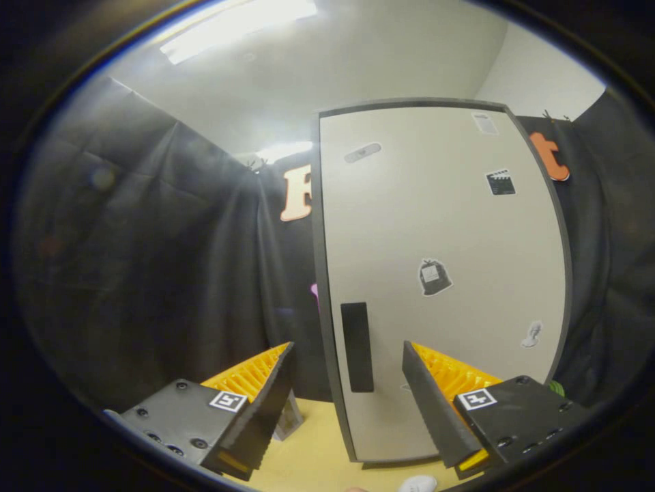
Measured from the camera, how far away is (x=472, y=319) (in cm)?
21.8

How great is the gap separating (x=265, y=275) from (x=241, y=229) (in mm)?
248

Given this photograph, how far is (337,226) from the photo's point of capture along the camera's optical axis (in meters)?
0.280

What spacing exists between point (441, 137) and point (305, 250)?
0.703 meters

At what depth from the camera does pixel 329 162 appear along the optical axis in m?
0.294

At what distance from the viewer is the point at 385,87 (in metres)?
1.089

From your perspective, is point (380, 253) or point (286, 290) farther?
point (286, 290)

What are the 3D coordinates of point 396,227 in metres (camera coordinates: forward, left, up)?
(0.260, -0.083, 0.026)

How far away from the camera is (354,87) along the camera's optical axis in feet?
3.541

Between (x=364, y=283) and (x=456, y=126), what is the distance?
30.2cm

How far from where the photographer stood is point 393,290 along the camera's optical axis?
0.251 metres

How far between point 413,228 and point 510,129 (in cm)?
28.1

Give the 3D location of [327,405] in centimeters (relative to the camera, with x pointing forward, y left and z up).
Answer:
(66.2, 2.6, -71.0)

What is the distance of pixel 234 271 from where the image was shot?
2.751ft

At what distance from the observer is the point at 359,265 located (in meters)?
0.266

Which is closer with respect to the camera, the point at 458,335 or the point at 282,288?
the point at 458,335

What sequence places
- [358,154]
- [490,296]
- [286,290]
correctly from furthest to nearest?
[286,290] → [358,154] → [490,296]

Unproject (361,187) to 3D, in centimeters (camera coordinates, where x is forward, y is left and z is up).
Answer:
(27.8, -4.2, 8.7)

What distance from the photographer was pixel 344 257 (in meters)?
0.272

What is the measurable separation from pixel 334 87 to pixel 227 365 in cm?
172.1

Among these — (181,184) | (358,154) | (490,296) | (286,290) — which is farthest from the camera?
(286,290)

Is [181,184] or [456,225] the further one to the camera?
[181,184]

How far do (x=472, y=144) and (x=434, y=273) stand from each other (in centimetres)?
22.5
